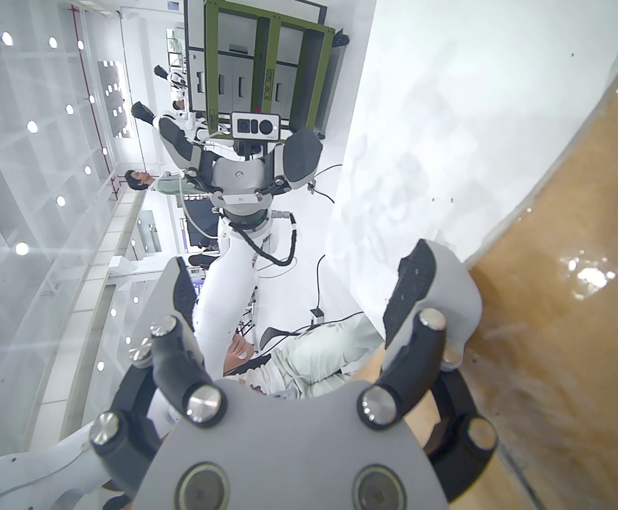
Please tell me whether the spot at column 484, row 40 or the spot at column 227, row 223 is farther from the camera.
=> the spot at column 227, row 223
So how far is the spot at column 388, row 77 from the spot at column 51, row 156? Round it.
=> 637 centimeters
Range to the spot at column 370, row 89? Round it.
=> 33 centimeters
